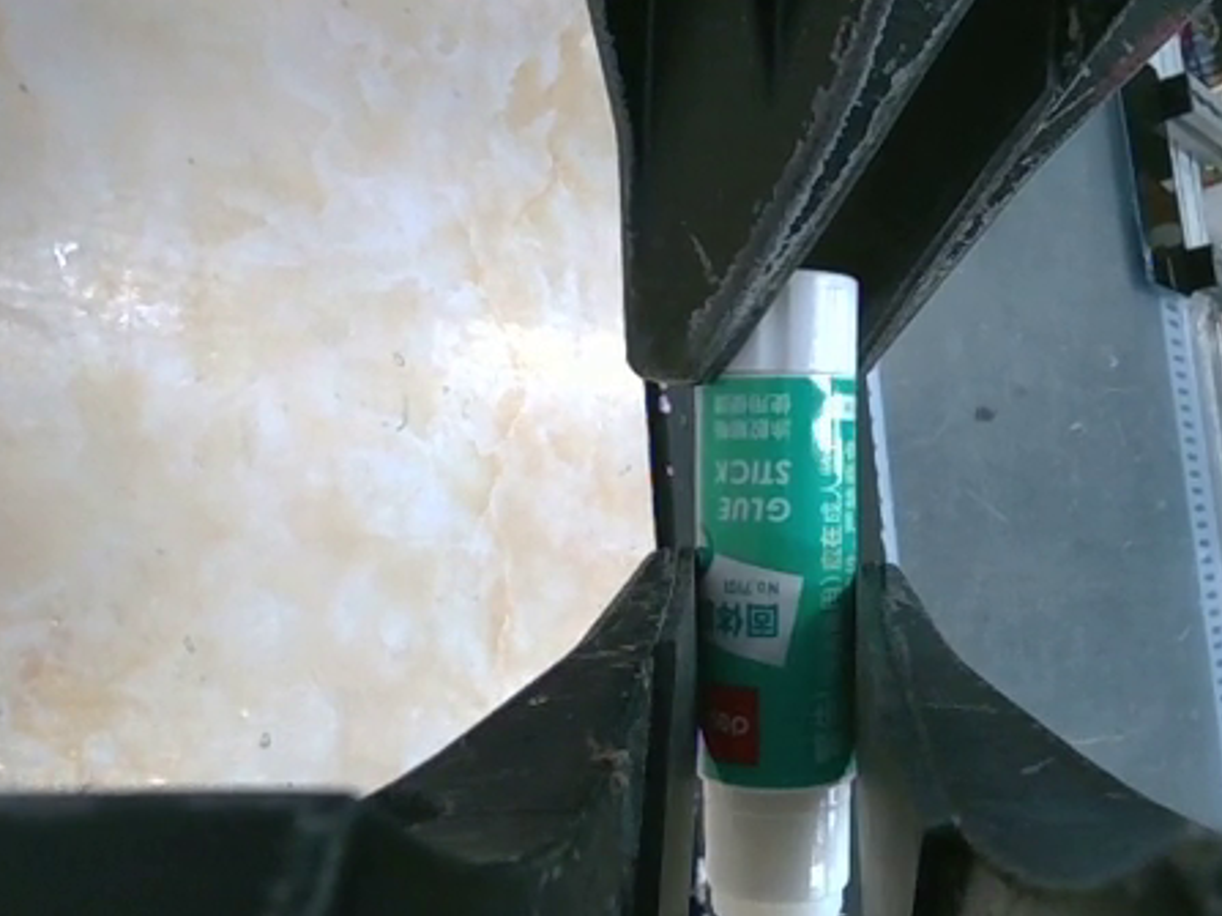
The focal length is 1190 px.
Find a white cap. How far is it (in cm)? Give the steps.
Pixel: (775, 829)
Opposite edges: (707, 865), (849, 863)
Size in pixels = √((849 − 707)² + (865 − 863)²) = 142 px
Physical size ≈ 1.7 cm
Depth = focal length × physical size / size in pixels = 1190 × 1.7 / 142 = 14.2 cm
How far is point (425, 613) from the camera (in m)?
0.31
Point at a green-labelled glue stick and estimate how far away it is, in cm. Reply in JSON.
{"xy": [783, 400], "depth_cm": 13.7}
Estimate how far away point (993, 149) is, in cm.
13.4
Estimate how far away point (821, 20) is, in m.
0.11
